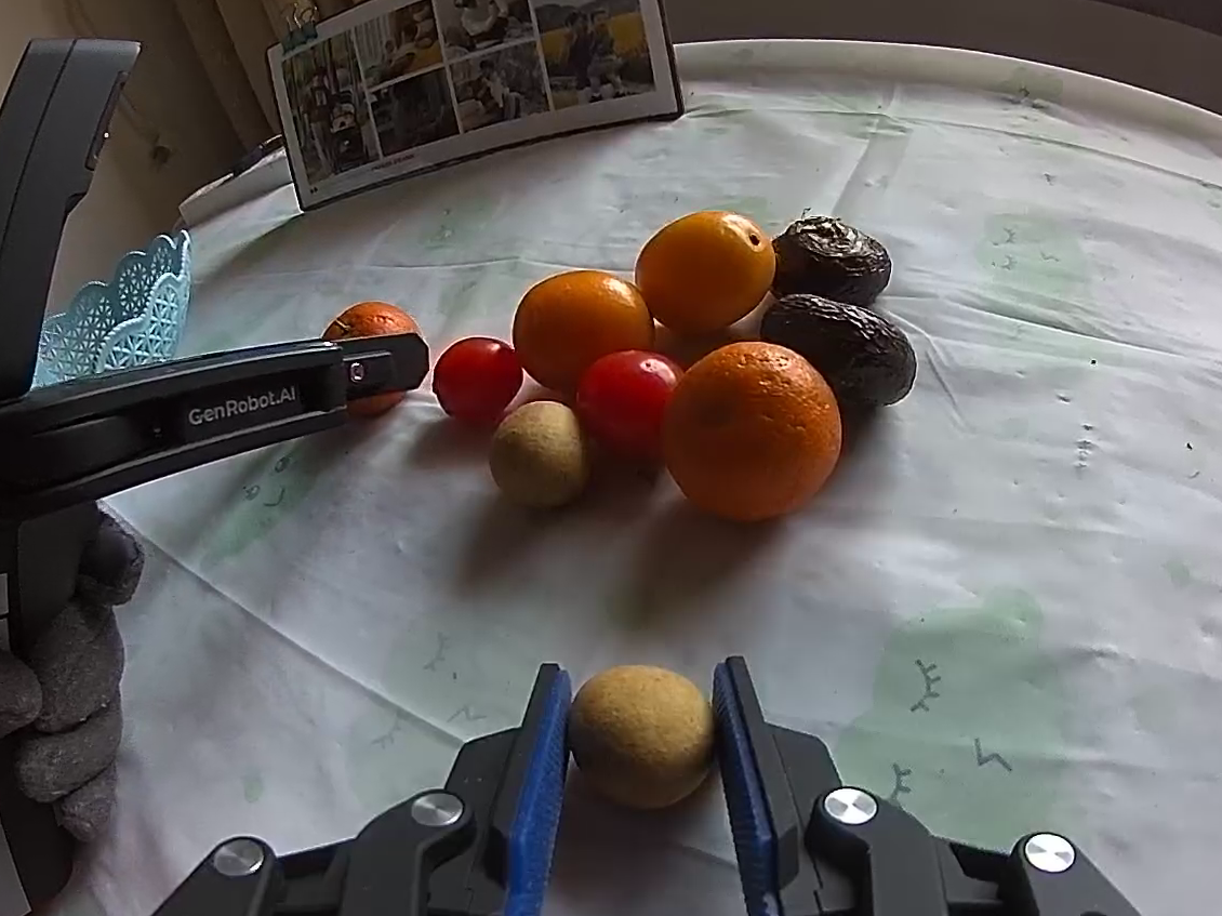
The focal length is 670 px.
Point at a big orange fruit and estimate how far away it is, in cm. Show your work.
Position in the image: (753, 422)
Opposite edges: (751, 342), (751, 520)
Span in pixels = 520 - 342 = 178 px
Real span ~ 3.8 cm
Distance from the camera = focal length * real span / span in pixels = 670 * 3.8 / 178 = 14.3 cm
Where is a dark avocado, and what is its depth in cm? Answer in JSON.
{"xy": [861, 354], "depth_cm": 14.3}
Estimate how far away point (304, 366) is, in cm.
12.8
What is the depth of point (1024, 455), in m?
0.147
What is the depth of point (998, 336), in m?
0.177
